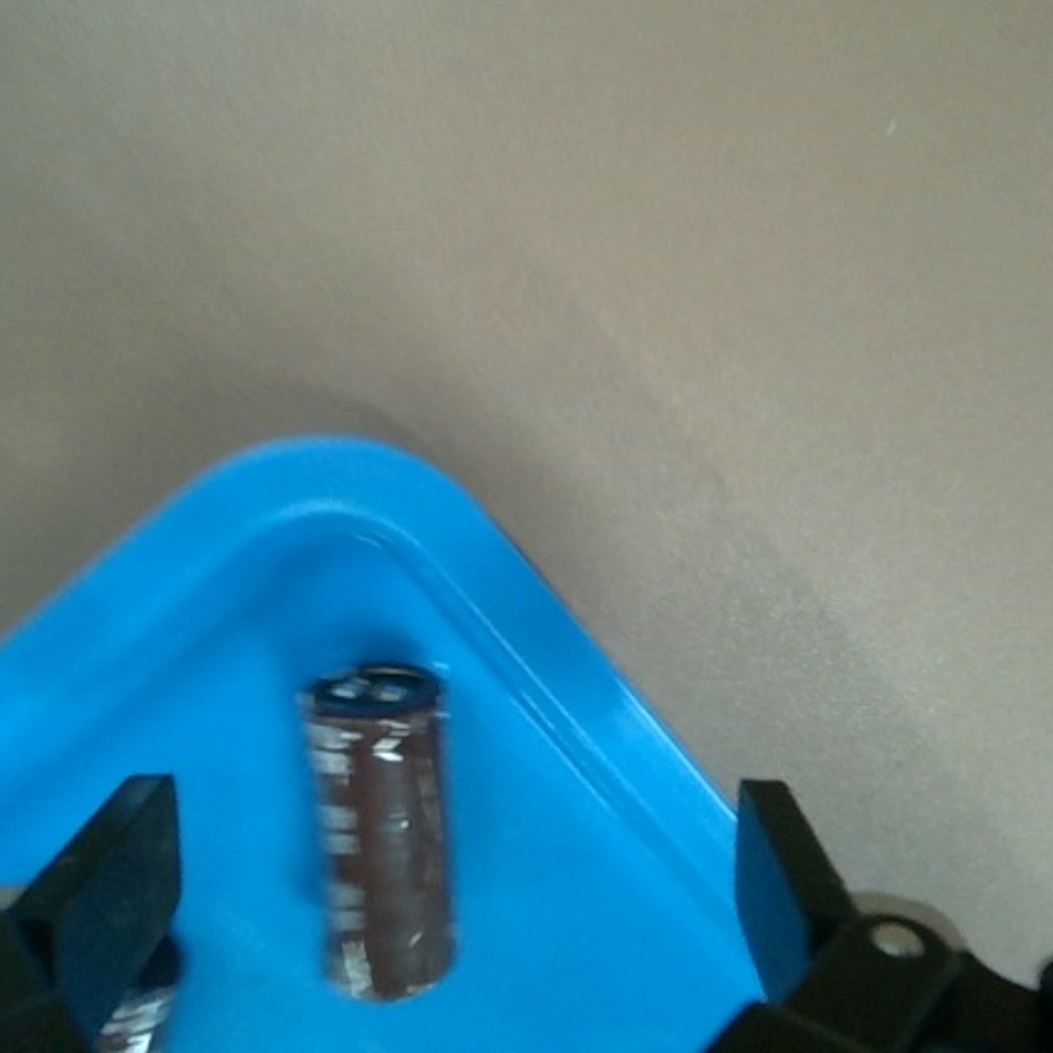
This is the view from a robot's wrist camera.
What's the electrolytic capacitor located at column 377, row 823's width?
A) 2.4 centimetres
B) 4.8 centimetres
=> A
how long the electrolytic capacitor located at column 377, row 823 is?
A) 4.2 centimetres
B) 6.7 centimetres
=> B
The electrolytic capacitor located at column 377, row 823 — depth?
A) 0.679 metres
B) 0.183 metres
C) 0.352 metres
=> B
